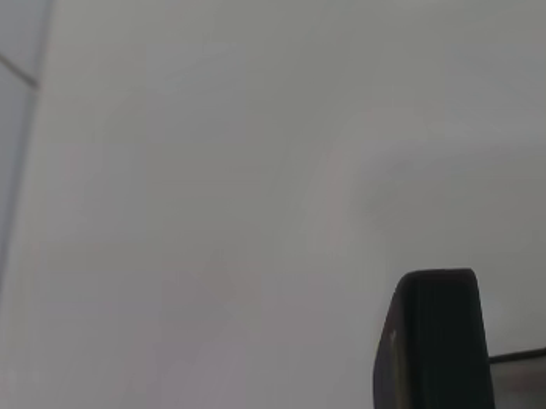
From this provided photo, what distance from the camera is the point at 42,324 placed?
1.345 feet

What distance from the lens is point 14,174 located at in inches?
17.71

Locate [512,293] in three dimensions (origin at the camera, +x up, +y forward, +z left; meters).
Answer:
(-0.029, 0.318, -0.079)

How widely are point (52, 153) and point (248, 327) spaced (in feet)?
0.515

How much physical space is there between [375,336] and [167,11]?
0.700 ft

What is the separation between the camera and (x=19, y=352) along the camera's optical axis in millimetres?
408

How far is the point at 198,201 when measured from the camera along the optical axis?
0.401 m

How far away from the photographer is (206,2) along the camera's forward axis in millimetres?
456

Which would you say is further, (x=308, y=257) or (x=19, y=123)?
(x=19, y=123)

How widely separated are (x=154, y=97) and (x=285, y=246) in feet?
0.383

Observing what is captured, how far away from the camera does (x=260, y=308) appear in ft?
1.185

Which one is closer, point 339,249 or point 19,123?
point 339,249

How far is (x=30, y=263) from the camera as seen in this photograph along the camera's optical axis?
429 mm

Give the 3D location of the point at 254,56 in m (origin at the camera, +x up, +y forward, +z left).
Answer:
(0.066, 0.425, 0.008)

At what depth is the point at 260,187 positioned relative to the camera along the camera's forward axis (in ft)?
1.276

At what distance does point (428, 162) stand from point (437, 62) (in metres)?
0.044

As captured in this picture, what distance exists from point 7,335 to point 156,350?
0.265ft

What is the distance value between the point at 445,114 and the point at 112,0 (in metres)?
0.209

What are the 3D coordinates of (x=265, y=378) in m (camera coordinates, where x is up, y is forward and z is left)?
(-0.064, 0.346, 0.003)

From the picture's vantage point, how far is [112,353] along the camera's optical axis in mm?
386
